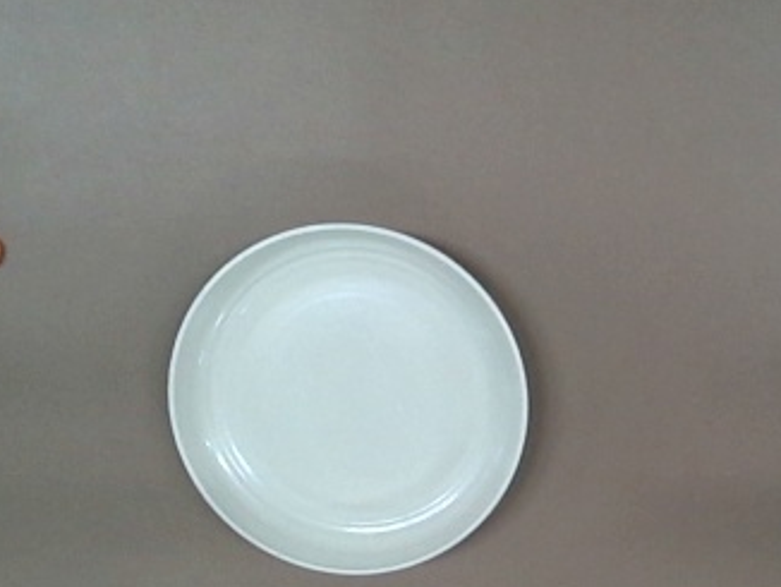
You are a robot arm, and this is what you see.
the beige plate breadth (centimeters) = 20.0
